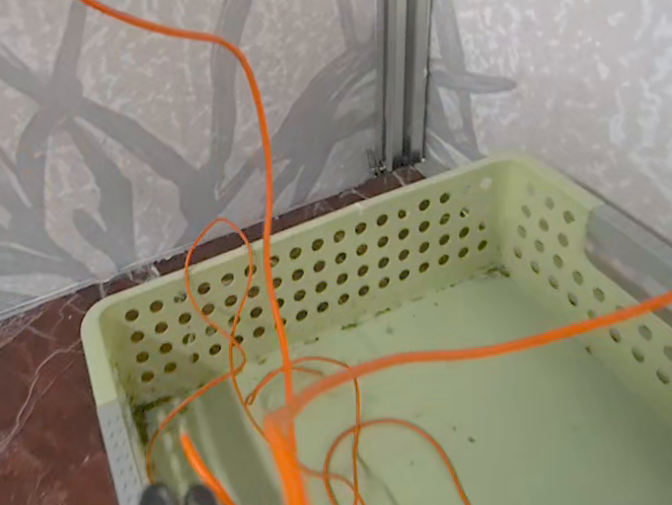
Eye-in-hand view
Q1. The point at (193,15) is how far from the camera (cm)? Reply in plain English.
A1. The distance from the camera to the point at (193,15) is 48.5 cm.

Q2. Let me know the depth of the point at (422,194). Measure in cm. Reply in plain English.
A2. The scene depth at the point at (422,194) is 44.2 cm.

Q3. How much further from the camera does the point at (274,172) appear to be than the point at (585,280) (cm)? Reply in plain English.
A3. The distance from the camera to the point at (274,172) exceeds that to the point at (585,280) by 16.4 cm.

Q4. Which is nearer to the camera, would you say: the point at (167,383) or the point at (122,287)? Reply in plain English.
A4. From the camera's viewpoint, the closer of the point at (167,383) and the point at (122,287) is the point at (167,383).

Q5. Give me the depth of the point at (428,410). Measure in cm. Reply in plain English.
A5. The camera is separated from the point at (428,410) by 42.4 cm.

